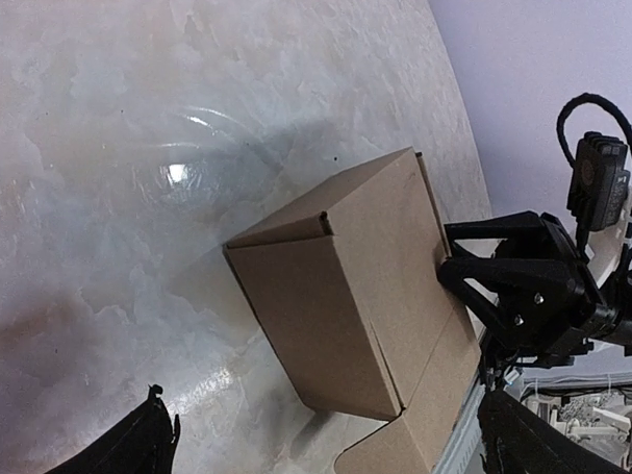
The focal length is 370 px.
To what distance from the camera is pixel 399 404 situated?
0.511 ft

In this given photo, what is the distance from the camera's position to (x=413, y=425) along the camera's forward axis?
0.524 feet

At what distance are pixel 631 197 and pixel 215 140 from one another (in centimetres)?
23.2

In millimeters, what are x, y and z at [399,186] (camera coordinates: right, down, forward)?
(43, -26, 186)

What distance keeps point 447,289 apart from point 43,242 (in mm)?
210

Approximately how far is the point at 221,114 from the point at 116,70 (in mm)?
60

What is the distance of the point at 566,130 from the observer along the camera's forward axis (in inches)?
20.88

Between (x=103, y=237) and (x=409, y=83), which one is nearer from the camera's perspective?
(x=103, y=237)

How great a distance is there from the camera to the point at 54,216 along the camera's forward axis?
0.11 m

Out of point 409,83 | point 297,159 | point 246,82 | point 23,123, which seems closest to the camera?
point 23,123

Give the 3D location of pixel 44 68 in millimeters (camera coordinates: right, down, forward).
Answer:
(-109, -67, 108)

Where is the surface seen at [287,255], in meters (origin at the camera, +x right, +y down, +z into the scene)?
(-0.012, 0.008, 0.151)

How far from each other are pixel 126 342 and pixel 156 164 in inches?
2.98

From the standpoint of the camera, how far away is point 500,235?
0.759ft

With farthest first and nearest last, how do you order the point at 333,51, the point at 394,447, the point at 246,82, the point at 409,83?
the point at 409,83
the point at 333,51
the point at 246,82
the point at 394,447

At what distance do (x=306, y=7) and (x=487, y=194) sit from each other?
53.7cm

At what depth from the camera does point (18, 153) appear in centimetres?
10.1

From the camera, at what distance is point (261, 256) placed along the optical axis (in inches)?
6.25

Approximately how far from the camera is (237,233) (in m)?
0.18

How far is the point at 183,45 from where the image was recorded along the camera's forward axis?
0.16 metres

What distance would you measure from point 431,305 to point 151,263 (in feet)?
0.47

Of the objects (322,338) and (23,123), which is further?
(322,338)

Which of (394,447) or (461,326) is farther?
(461,326)
